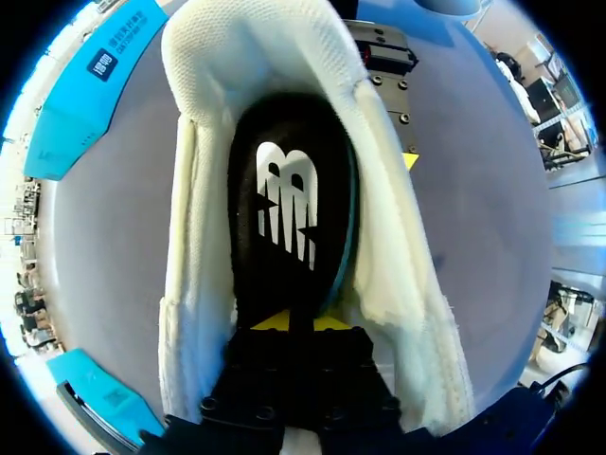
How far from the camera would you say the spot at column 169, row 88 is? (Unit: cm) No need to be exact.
roughly 15 centimetres
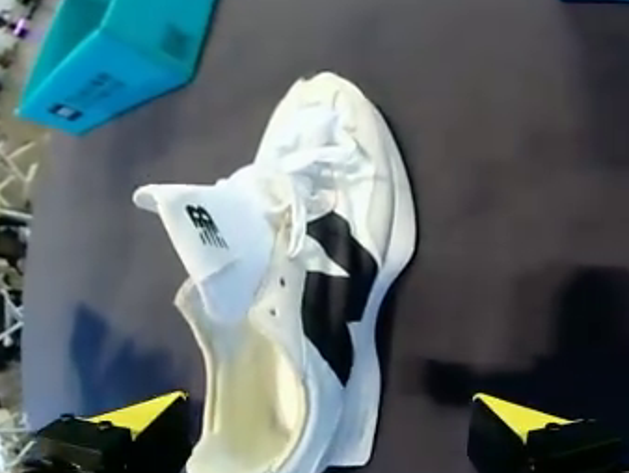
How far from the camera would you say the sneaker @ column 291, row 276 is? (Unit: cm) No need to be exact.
roughly 20 centimetres
